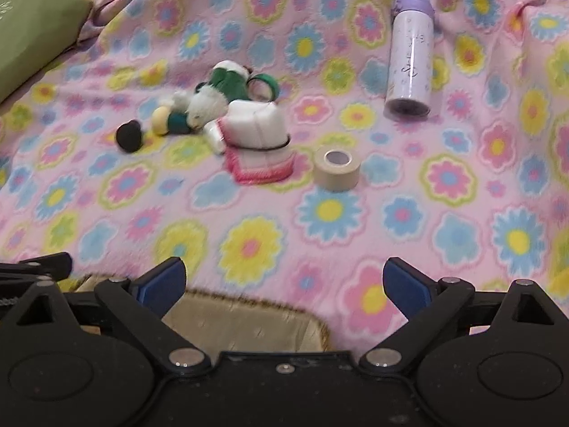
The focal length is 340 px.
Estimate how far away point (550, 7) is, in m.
0.299
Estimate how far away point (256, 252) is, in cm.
28.5
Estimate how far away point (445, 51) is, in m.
0.443
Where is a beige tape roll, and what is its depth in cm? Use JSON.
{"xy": [337, 167], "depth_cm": 32.9}
